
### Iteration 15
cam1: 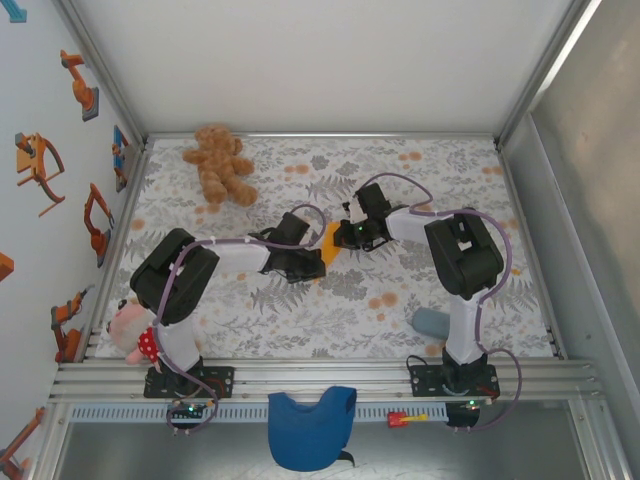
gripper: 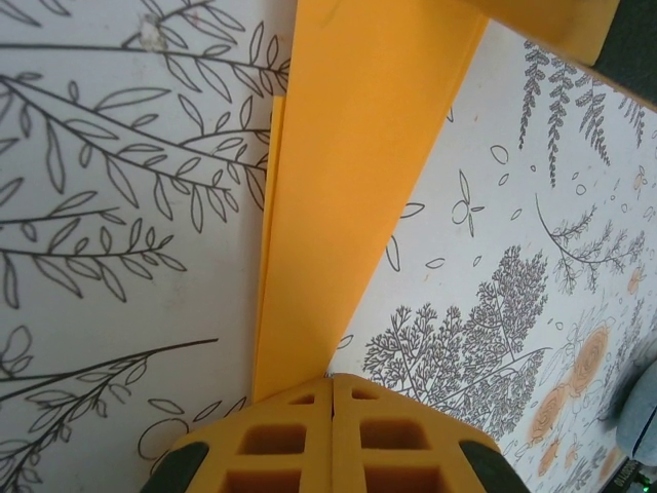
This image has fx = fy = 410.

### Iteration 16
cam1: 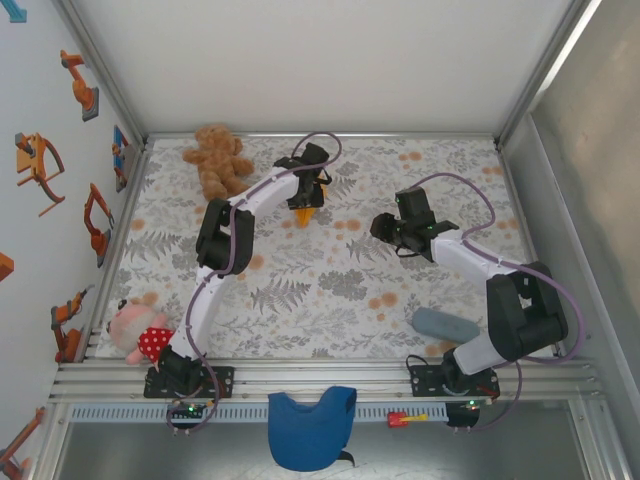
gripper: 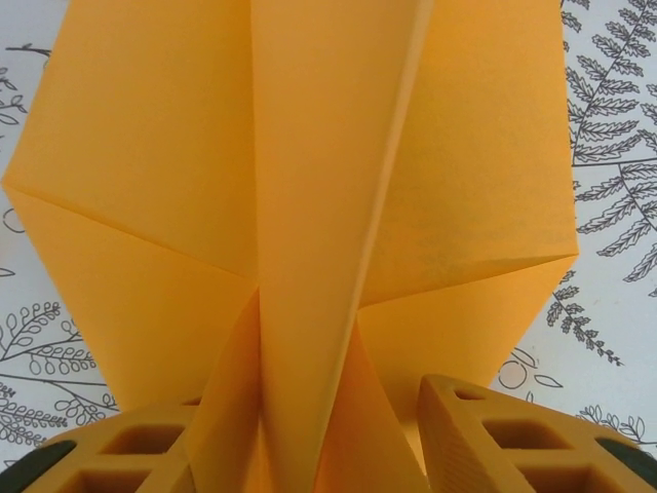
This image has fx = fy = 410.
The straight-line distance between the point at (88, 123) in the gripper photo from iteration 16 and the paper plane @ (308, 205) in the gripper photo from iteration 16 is 0.05 m.
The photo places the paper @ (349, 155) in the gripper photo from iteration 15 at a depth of 0.08 m.
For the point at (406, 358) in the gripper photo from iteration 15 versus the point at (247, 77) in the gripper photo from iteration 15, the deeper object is the point at (406, 358) in the gripper photo from iteration 15.
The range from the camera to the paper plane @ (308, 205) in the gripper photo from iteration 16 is 0.07 m.
